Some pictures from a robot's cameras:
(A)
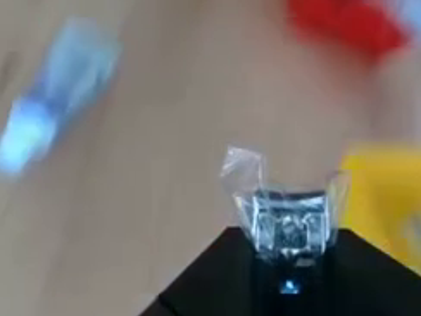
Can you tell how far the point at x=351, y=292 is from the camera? I'd estimate 8.5 centimeters.
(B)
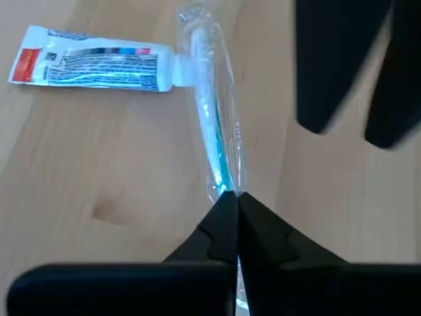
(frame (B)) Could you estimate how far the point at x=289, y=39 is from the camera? About 19.4 centimeters from the camera.
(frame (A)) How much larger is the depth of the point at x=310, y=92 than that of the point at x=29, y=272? About 14.0 centimeters.
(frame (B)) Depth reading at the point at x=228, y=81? Looks like 17.5 centimeters.
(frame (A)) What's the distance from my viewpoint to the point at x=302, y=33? Somewhere near 42.3 centimeters.
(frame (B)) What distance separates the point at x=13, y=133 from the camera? It's roughly 14.2 centimeters from the lens.
